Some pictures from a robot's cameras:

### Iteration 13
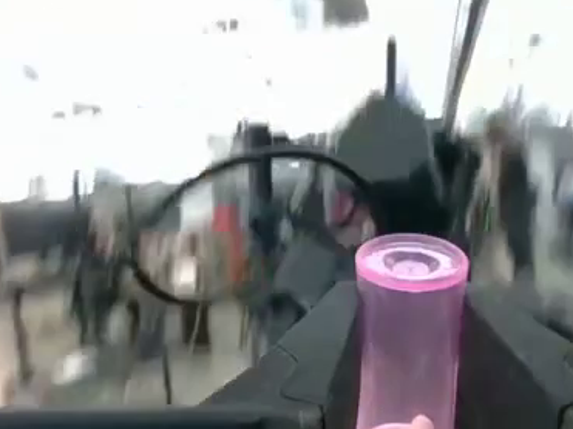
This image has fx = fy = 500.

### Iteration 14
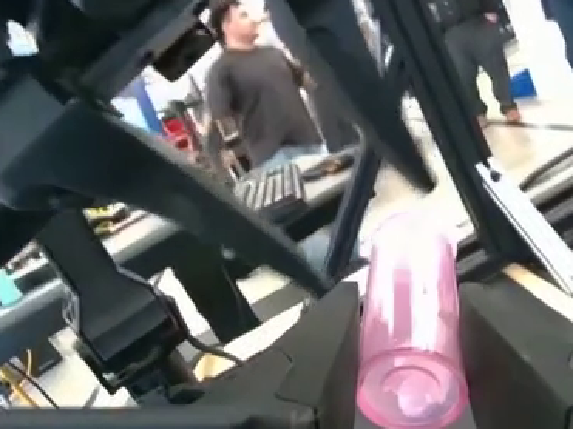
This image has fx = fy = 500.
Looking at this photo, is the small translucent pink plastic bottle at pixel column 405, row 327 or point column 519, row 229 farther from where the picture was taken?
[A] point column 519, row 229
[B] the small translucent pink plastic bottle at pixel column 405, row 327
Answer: A
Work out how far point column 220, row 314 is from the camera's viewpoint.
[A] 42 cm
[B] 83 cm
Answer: B
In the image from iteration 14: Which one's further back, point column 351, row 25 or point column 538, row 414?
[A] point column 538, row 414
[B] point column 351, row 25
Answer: B
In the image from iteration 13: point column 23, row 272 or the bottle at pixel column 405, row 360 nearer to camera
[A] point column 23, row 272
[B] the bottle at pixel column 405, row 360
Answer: B
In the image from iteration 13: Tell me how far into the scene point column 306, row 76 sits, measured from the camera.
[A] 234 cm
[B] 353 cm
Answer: B
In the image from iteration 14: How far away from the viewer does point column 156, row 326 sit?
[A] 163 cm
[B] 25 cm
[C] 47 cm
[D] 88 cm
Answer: C
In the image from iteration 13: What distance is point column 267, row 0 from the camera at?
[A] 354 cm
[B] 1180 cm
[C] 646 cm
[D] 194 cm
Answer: A
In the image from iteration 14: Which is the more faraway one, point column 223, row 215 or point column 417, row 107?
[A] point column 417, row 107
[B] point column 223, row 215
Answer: A
